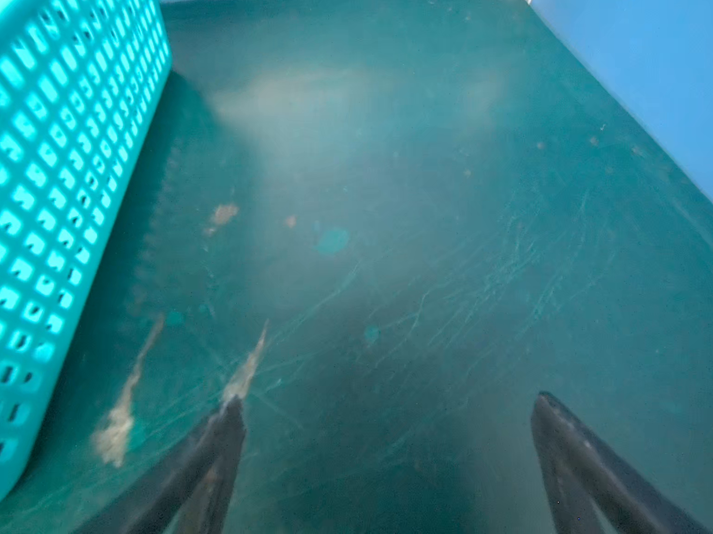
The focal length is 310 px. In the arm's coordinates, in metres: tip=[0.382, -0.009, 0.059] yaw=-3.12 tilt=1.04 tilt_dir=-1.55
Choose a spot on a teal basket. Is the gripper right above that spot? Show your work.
Teal basket: pixel (52, 57)
Going straight down, the gripper lands at: (376, 425)
Offset right in the picture ≈ -0.143 m
Offset up in the picture ≈ 0.129 m
Picture right, in the arm's axes = (cos(yaw), sin(yaw)) = (cos(-3.12), sin(-3.12)) = (-1.000, -0.022)
Picture up, in the arm's axes = (-sin(yaw), cos(yaw)) = (0.022, -1.000)
Move = offset right · picture right + offset up · picture up = -0.143 · (-1.000, -0.022) + 0.129 · (0.022, -1.000) = (0.146, -0.126) m
Goal = tip + move = (0.382, -0.009) + (0.146, -0.126) = (0.528, -0.135) m
Distance to move = √(0.146² + (-0.126)²) = 0.193 m
Lined up (within 0.02 m)? 0.193 ≥ 0.02, so no
